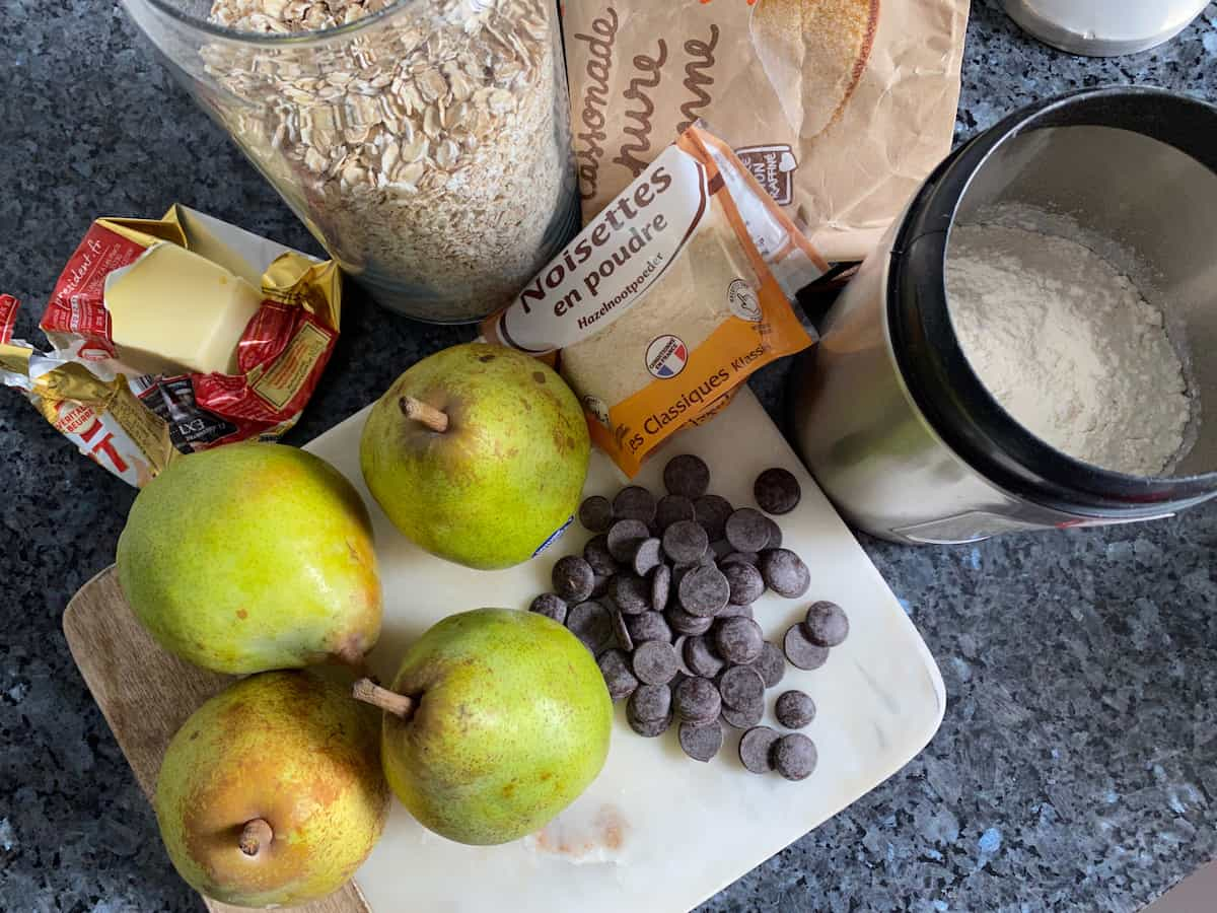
[request] Length of the pile of chocolate chips located at x=694, y=613?
[reply] 12.6 cm.
[request] Does the unwrapped butter block located at x=177, y=312 or the yellow-green pear located at x=254, y=560 sit farther from the camera?
[reply] The unwrapped butter block.
[request] What distance separates the yellow-green pear located at x=254, y=560 from the pile of chocolate chips located at x=694, y=613?
[reply] 16.2 cm.
[request] Judging by the image, how wide do you think the unwrapped butter block located at x=177, y=312 is?
[reply] 5.4 cm.
[request] What is the distance between the camera and the orange and white packaging located at x=667, y=298?
[reply] 49.0 cm.
